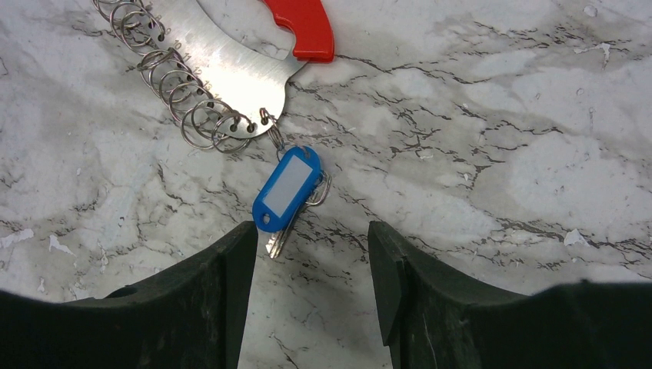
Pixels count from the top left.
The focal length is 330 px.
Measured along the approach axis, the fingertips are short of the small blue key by 26 millimetres.
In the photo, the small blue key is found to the left of the gripper.
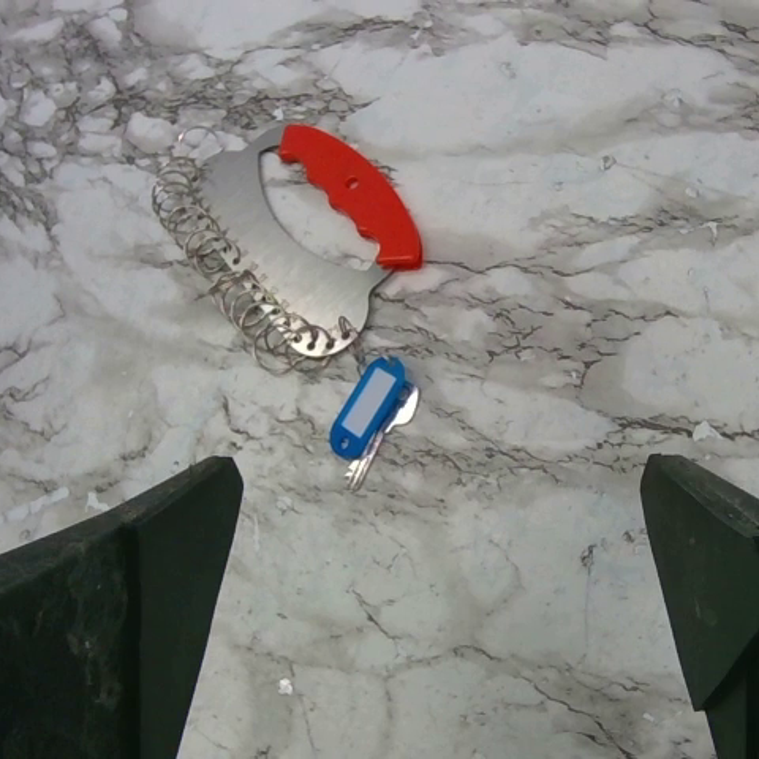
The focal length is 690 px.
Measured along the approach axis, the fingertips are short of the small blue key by 108 millimetres.
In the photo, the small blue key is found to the left of the gripper.
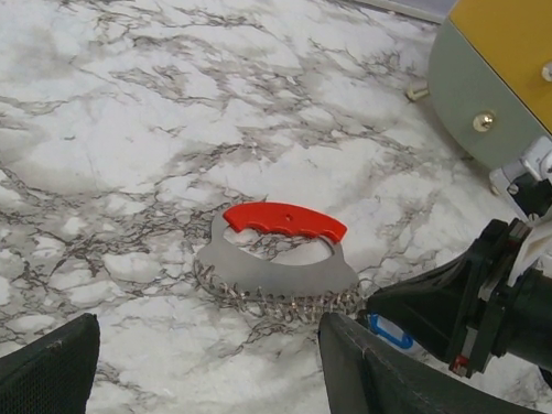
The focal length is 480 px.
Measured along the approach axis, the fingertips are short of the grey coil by 129 millimetres.
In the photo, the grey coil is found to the right of the gripper.
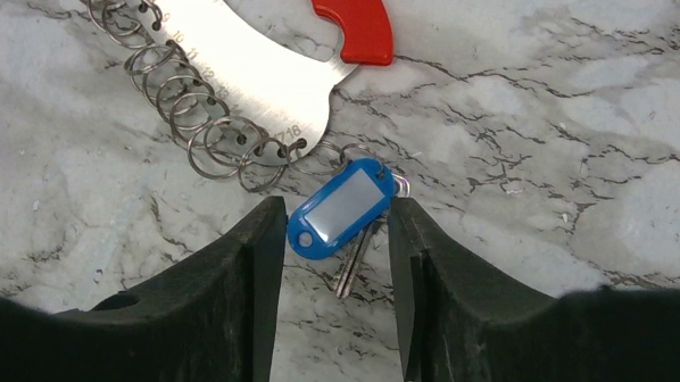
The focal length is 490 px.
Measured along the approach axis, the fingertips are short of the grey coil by 48 millimetres.
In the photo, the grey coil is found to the left of the gripper.
